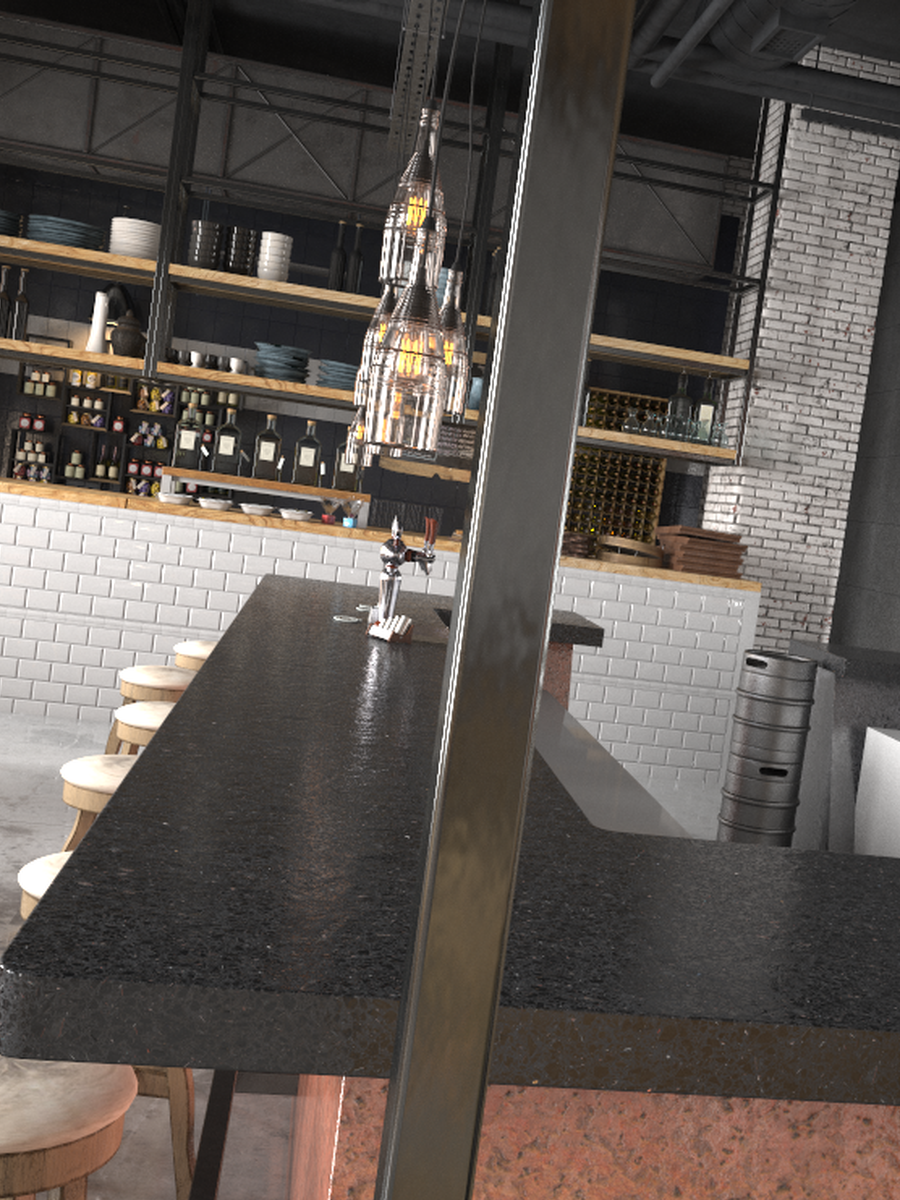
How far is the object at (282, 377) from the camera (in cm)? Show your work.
Edges: (262, 376), (306, 378)
Real size ≈ 28.1 cm
Size in the image = √((306 − 262)² + (378 − 376)²) = 44 px
Focal length ≈ 1440 px
Distance from the camera = focal length × real size ÷ size in the image = 1440 × 28.1 ÷ 44 = 919.6 cm
